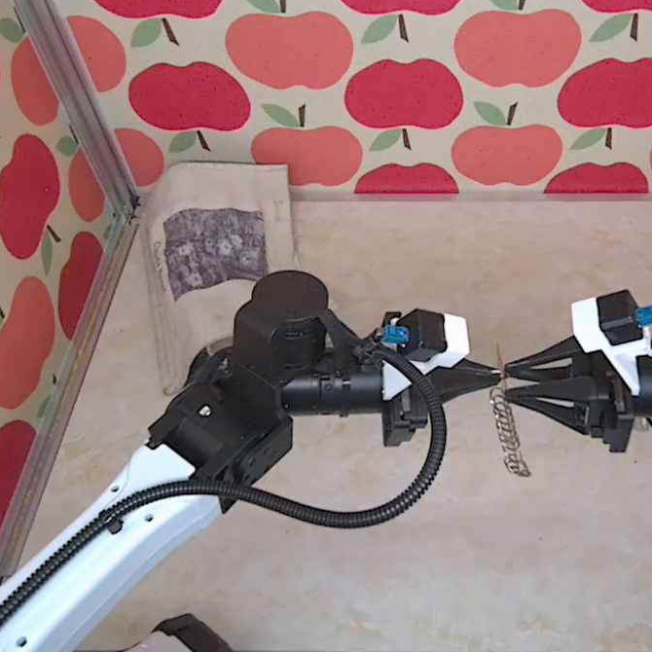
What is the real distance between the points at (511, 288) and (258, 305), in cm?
65.2
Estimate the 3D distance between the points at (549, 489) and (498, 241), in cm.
42.8
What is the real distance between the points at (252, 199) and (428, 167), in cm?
30.4
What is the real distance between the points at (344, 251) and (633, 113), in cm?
52.3
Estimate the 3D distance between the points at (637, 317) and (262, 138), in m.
0.836
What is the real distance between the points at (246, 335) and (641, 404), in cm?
32.2
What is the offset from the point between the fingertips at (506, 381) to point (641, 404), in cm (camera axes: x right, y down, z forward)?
10.7, 1.2, -3.7
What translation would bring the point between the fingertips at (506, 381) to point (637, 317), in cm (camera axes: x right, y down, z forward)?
8.8, -6.3, -9.1
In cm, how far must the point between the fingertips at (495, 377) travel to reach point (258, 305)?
22.5
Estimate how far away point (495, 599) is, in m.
0.824
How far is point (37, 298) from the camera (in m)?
1.026
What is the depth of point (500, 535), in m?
0.870
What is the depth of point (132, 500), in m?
0.475
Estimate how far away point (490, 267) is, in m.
1.153
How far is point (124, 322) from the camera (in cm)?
108.4
